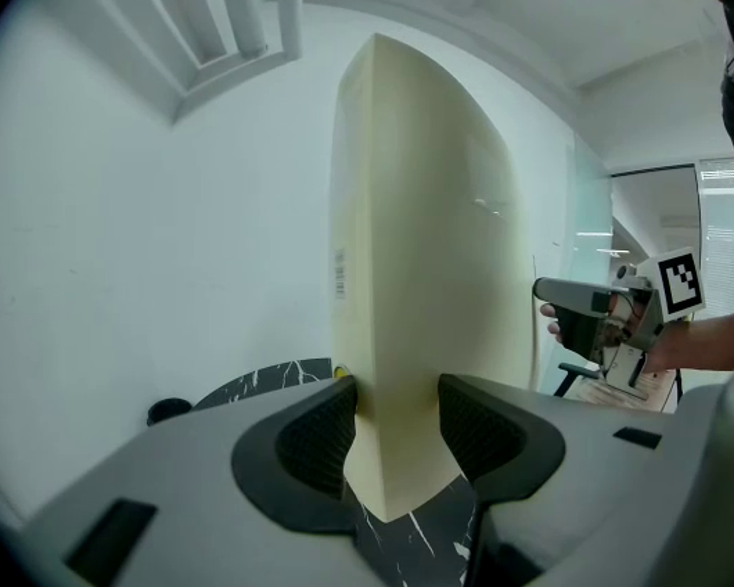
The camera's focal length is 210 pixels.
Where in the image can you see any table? (266, 380)
